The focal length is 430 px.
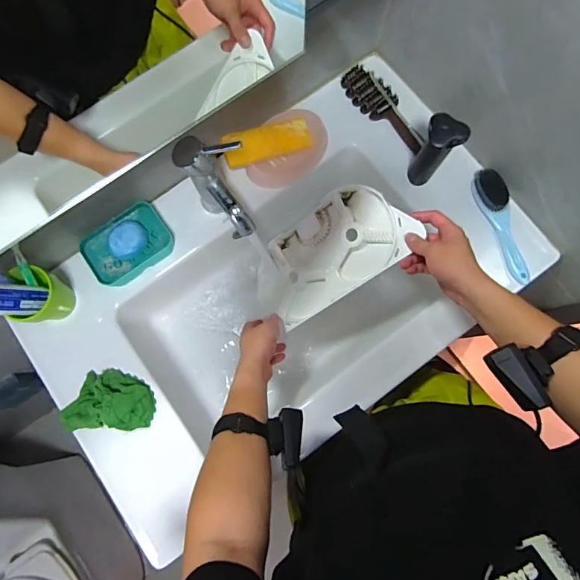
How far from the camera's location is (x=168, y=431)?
0.659 metres

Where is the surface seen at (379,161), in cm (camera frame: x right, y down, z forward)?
(15.6, -22.7, 74.6)

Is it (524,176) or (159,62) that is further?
(159,62)

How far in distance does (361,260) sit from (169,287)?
0.360 meters

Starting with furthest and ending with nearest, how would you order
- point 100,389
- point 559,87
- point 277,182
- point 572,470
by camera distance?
point 277,182 > point 100,389 > point 559,87 > point 572,470

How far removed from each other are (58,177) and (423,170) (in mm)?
627

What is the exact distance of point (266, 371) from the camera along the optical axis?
24.00 inches

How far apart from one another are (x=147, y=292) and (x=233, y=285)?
15.8 centimetres

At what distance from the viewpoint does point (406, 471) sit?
437 mm

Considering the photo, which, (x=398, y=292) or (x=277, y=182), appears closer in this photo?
(x=277, y=182)

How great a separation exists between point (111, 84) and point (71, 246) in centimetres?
30.5

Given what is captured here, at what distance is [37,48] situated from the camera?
607 millimetres

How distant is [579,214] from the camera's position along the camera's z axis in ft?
2.038

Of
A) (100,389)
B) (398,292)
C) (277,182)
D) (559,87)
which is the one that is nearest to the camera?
(559,87)

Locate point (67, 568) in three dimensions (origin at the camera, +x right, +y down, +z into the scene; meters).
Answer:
(-0.497, 0.618, 0.963)

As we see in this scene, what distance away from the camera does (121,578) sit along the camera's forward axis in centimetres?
111.8

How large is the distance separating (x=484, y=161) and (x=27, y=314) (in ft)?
2.453

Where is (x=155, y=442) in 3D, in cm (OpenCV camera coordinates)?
(-20.6, 23.1, 65.4)

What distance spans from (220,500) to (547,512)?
0.324 meters

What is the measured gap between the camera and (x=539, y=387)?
1.459 ft

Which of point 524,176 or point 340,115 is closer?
point 524,176

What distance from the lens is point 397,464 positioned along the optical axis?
17.37 inches

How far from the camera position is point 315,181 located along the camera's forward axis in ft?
2.433
